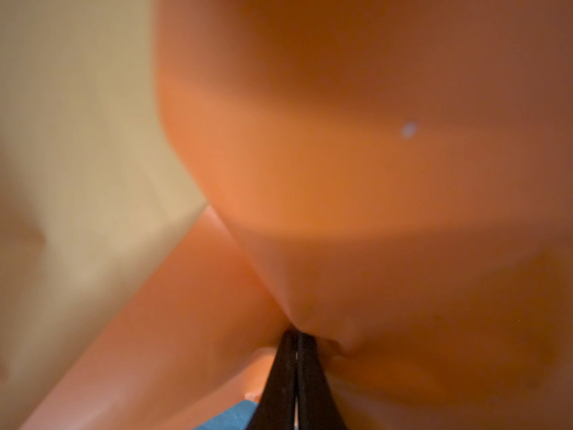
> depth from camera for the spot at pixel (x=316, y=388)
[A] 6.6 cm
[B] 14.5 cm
[A] 6.6 cm
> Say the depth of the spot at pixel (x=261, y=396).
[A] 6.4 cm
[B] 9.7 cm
[A] 6.4 cm
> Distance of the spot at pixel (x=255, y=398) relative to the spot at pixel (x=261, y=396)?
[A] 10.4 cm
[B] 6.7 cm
[B] 6.7 cm
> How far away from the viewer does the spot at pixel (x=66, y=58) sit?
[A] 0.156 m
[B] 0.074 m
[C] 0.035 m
[B] 0.074 m
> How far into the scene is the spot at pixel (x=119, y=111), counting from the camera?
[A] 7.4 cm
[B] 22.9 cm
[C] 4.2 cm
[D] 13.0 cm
[A] 7.4 cm
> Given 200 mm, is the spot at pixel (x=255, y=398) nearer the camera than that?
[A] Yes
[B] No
[A] Yes
